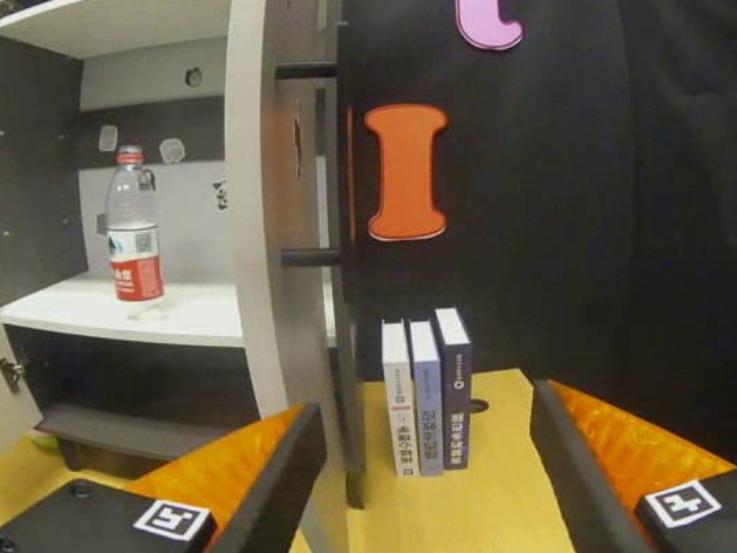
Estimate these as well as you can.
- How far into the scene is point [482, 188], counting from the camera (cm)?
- About 80.9 centimetres.
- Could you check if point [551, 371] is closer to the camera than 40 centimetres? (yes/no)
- No.
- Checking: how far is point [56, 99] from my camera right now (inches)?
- About 20.9 inches.
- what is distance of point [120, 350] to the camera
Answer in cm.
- About 74.0 centimetres.
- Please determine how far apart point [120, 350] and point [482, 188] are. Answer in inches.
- About 31.3 inches.
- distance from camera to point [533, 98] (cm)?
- About 76.3 centimetres.
